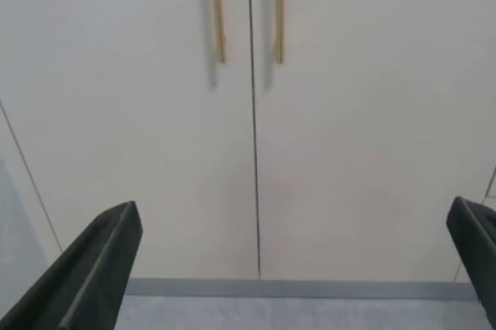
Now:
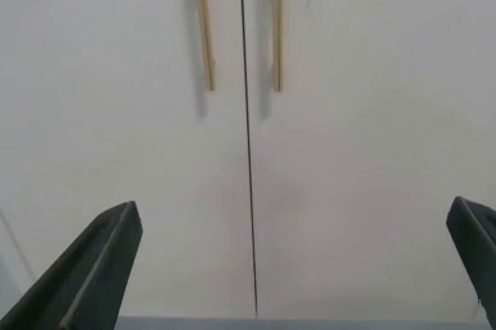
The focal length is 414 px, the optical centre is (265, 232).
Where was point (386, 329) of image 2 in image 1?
[378, 292]
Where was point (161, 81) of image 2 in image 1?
[179, 55]
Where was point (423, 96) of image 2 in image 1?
[406, 69]
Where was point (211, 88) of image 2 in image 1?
[222, 61]
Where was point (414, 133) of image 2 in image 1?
[399, 102]
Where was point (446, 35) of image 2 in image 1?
[424, 14]
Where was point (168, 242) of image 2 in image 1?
[180, 204]
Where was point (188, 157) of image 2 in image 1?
[200, 125]
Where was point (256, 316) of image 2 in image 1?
[258, 276]
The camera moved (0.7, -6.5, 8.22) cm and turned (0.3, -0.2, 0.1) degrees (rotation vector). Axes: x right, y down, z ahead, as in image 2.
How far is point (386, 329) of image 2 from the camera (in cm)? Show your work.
Same point in image 1: (378, 292)
Lens distortion: small
With the camera's turn undone = (378, 292) rotated by (-0.3, 0.2, -0.1) degrees = (380, 294)
Disparity in y = 294 - 329 = -35 px
Pixels from centre = 294 - 232 = 62 px
Depth = (focal length × move down - pixels from centre × move ahead) / disparity = (414 × (-6.5) - 62 × 8.22) / (-35) = (-2691 - 509.64) / (-35) = -3200.64 / (-35) = 91.4 cm
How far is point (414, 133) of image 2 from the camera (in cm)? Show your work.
Same point in image 1: (399, 102)
Lens distortion: small
With the camera's turn undone = (399, 102) rotated by (-0.3, 0.2, -0.1) degrees = (400, 104)
Disparity in y = 104 - 133 = -29 px
Pixels from centre = 104 - 232 = -128 px
Depth = (focal length × move down - pixels from centre × move ahead) / disparity = (414 × (-6.5) - (-128) × 8.22) / (-29) = (-2691 - (-1052.16)) / (-29) = -1638.84 / (-29) = 56.5 cm
